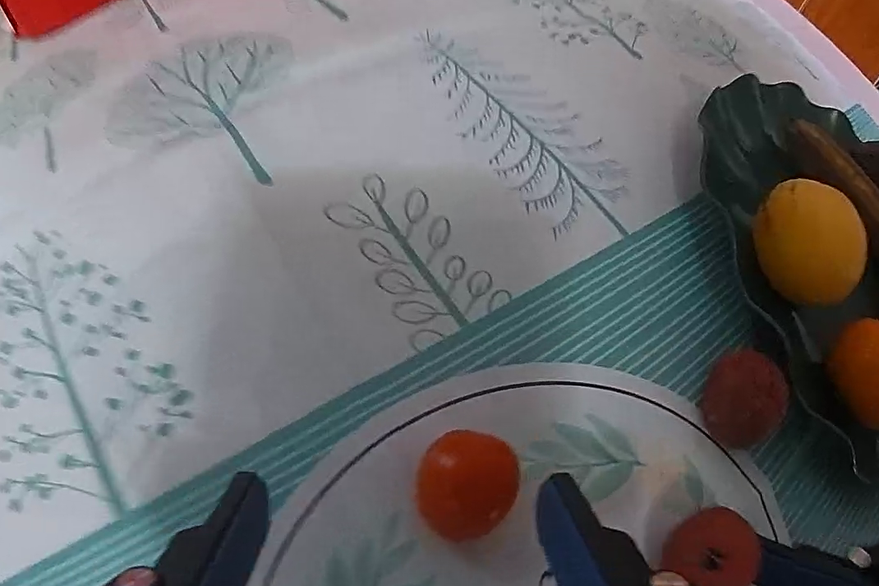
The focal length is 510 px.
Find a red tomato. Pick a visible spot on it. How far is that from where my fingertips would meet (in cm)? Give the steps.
Where the fingertips would meet: at (395, 485), depth ~ 13.1 cm
Red tomato: at (470, 470), depth ~ 12.9 cm
Ahead = object depth - fingertip depth = 12.9 - 13.1 = -0.2 cm
Right of the fingertips ~ 2.0 cm
Down from the fingertips ~ -0.4 cm
Straight-line distance = sqrt(ahead**2 + right**2 + down**2) = sqrt((-0.2)**2 + 2.0**2 + (-0.4)**2) = 2.0 cm
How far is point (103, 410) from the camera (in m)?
0.150
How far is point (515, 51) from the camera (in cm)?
22.5
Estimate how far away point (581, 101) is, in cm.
21.3
